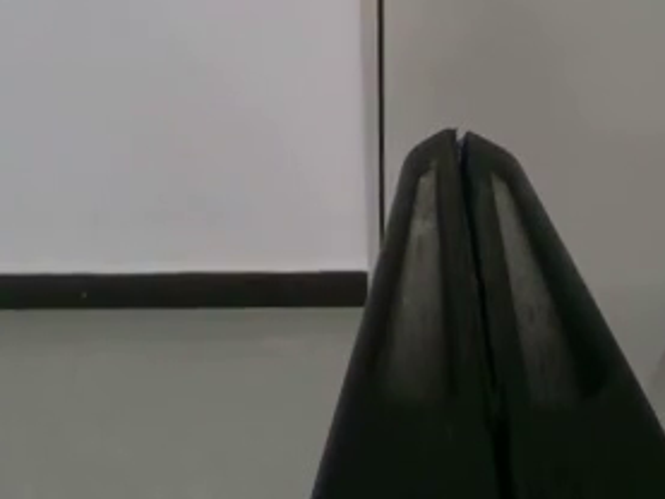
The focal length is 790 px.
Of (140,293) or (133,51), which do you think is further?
(140,293)

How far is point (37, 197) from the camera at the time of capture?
0.93m

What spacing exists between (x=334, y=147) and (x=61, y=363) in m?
0.45

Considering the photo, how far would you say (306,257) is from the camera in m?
0.99

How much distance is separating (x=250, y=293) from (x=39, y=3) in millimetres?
445

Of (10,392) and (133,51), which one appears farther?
(10,392)

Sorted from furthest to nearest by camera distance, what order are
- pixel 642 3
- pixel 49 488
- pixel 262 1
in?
1. pixel 49 488
2. pixel 262 1
3. pixel 642 3

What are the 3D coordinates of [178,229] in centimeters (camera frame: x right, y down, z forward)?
(-18.1, -2.6, 95.9)

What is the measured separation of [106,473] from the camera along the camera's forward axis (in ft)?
3.08

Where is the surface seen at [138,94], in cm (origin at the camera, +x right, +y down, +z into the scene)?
(-19.6, -15.8, 80.9)

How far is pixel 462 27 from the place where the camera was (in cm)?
40.1

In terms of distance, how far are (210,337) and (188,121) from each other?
31.6cm

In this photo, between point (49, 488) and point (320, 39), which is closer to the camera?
point (320, 39)

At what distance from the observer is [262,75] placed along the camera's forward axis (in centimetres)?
78.4

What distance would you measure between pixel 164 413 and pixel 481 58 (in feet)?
2.27

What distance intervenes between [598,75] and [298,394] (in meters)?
0.64

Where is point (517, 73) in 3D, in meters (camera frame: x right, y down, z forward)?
(0.102, -0.098, 0.426)

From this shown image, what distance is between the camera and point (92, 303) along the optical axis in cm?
105.9

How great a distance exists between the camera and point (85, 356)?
3.376 ft

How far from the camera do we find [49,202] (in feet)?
3.06

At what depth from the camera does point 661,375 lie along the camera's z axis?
817 millimetres

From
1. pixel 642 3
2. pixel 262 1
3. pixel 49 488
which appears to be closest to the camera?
pixel 642 3

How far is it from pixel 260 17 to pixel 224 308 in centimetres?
44.1
